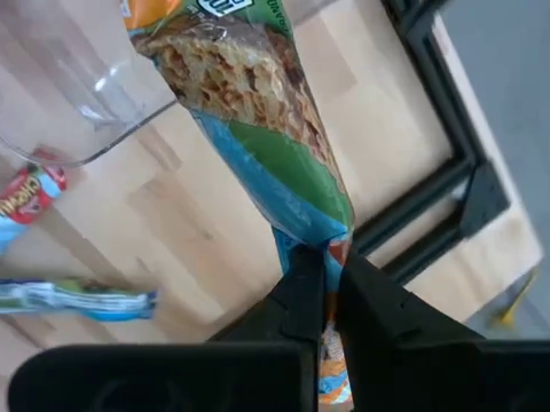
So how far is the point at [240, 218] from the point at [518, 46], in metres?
The real-world distance between the point at [240, 218] and the point at [518, 46] is approximately 1.405m.
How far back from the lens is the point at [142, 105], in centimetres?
From the lens, the point at [142, 105] is about 29.7cm away.
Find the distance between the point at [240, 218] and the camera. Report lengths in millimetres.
From the lens, the point at [240, 218] is about 337mm away.
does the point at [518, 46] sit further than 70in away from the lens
No.
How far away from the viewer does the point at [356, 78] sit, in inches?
The camera sees the point at [356, 78] at a depth of 12.8in.
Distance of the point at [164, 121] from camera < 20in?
Yes.
